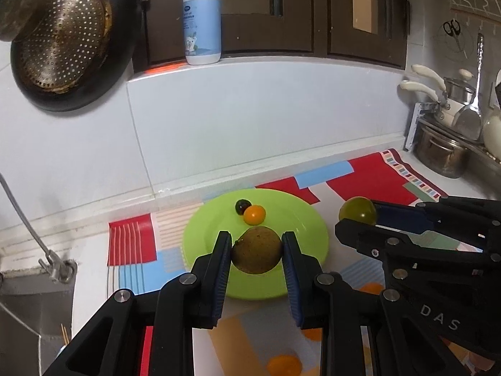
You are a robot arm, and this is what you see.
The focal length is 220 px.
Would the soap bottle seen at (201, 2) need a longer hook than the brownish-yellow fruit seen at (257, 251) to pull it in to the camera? yes
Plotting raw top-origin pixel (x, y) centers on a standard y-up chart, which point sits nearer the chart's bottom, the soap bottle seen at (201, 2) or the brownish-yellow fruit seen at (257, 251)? the soap bottle
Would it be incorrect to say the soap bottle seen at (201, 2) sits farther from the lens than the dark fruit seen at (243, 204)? yes
